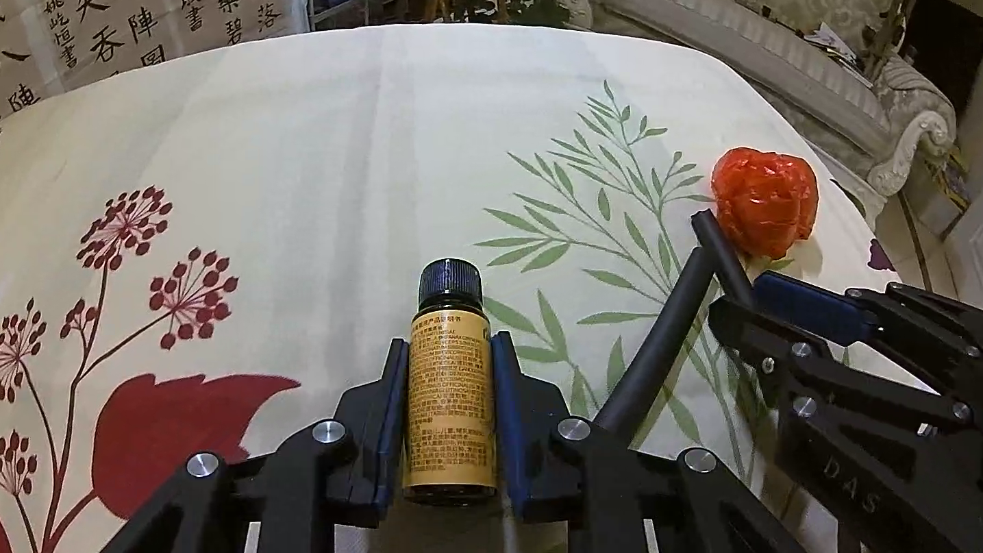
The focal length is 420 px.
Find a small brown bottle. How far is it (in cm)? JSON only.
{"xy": [449, 425], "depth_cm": 9.2}
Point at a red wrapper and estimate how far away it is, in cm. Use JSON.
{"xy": [765, 193], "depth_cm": 13.9}
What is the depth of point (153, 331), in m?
0.125
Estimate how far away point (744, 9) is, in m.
1.088
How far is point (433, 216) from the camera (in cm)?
16.7
